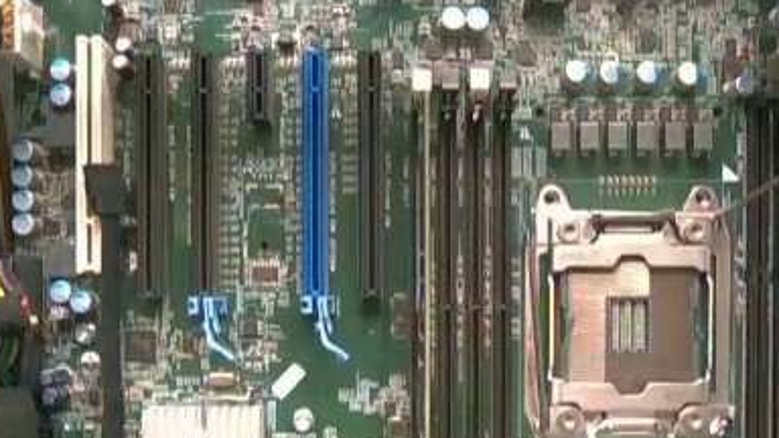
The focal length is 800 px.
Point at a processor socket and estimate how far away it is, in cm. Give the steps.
Position in the image: (629, 311)
Edges: (524, 324), (731, 322)
Size in pixels = sqrt((731 - 524)^2 + (324 - 322)^2) = 207 px
Physical size: about 7.7 cm
Depth = focal length * physical size / size in pixels = 800 * 7.7 / 207 = 29.8 cm
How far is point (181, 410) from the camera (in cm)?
29.2
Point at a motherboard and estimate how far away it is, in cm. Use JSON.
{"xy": [467, 345], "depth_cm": 29.6}
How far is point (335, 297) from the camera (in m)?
0.300
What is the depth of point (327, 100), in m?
0.294
